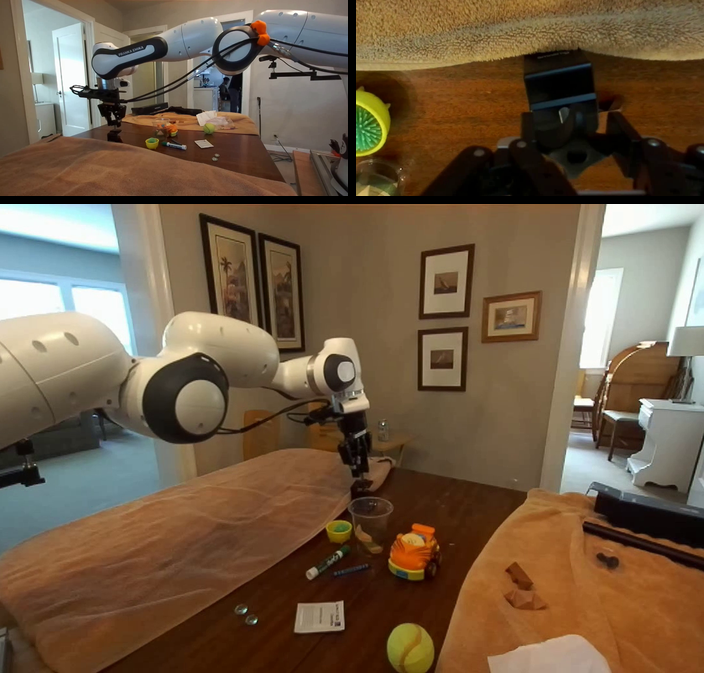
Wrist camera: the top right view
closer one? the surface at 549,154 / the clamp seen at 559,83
The surface at 549,154 sits closer.

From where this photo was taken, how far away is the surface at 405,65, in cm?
About 23.5 cm.

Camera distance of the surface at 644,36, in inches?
Depth: 8.9 in.

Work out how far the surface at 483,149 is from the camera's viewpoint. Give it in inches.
It's 4.7 in away.

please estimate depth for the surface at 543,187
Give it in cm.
Roughly 9.1 cm from the viewpoint.

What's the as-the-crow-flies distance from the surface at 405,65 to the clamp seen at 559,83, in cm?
Straight line: 13.9 cm.

